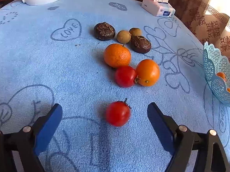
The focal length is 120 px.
Q: The dimpled mandarin at (117, 55) or the tissue box at (159, 7): which one is nearer the camera?
A: the dimpled mandarin
Q: how wide would u say the lone red tomato at (118, 113) is
A: approximately 2.6 centimetres
Q: Distance from the lone red tomato at (118, 113) to the tissue box at (159, 7)?
A: approximately 41.1 centimetres
